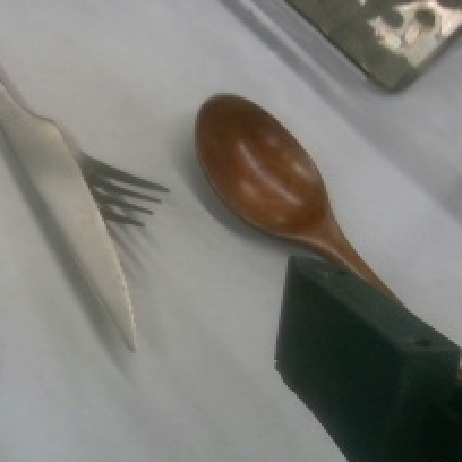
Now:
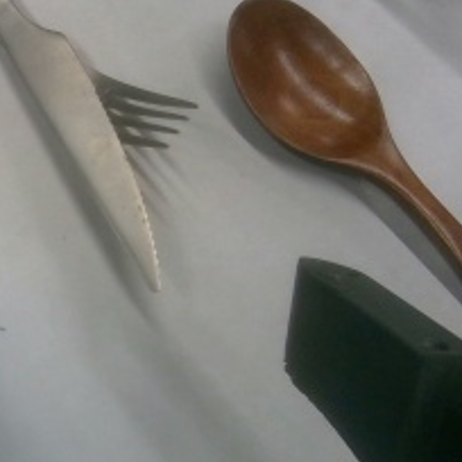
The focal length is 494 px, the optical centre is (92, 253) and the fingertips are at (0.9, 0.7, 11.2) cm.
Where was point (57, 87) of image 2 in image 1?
[47, 167]
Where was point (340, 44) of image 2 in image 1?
[291, 136]
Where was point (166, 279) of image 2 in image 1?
[142, 341]
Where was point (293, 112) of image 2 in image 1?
[251, 193]
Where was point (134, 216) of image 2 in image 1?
[115, 284]
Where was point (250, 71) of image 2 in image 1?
[214, 157]
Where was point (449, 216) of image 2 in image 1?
[382, 285]
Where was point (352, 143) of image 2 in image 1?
[301, 221]
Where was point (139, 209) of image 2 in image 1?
[118, 278]
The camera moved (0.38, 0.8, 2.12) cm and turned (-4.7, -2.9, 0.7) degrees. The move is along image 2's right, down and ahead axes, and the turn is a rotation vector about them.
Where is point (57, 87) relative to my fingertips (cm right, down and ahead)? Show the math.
Match in image 1: (47, 167)
Lens distortion: small
Without the rotation = (47, 167) rotated by (4.7, 2.9, -0.7) degrees = (70, 125)
Shift in y = 125 - 87 = 38 px
Pixels from centre = 125 - 253 = -128 px
Depth = (focal length × move down - pixels from centre × move ahead) / shift = (494 × 0.8 - (-128) × 2.12) / 38 = (395.2 - (-271.36)) / 38 = 666.56 / 38 = 17.5 cm
Right of the camera = (x - centre x) × depth / focal length = (57 - 92) × 17.5 / 494 = -1.2 cm
Down from the camera = (y - centre y) × depth / focal length = (87 - 253) × 17.5 / 494 = -5.9 cm
Offset = (right, down, depth) - fingertips = (-1.2, -5.9, 17.5) - (0.9, 0.7, 11.2) = (-2.1, -6.6, 6.3) cm
Between the fingers? no
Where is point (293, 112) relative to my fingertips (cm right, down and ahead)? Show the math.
Match in image 1: (251, 193)
Lens distortion: small
Without the rotation = (251, 193) rotated by (4.7, 2.9, -0.7) degrees = (280, 148)
Shift in y = 148 - 112 = 36 px
Pixels from centre = 148 - 253 = -105 px
Depth = (focal length × move down - pixels from centre × move ahead) / shift = (494 × 0.8 - (-105) × 2.12) / 36 = (395.2 - (-222.6)) / 36 = 617.8 / 36 = 17.2 cm
Right of the camera = (x - centre x) × depth / focal length = (293 - 92) × 17.2 / 494 = 7.0 cm
Down from the camera = (y - centre y) × depth / focal length = (112 - 253) × 17.2 / 494 = -4.9 cm
Offset = (right, down, depth) - fingertips = (7.0, -4.9, 17.2) - (0.9, 0.7, 11.2) = (6.1, -5.6, 6.0) cm
Between the fingers? no
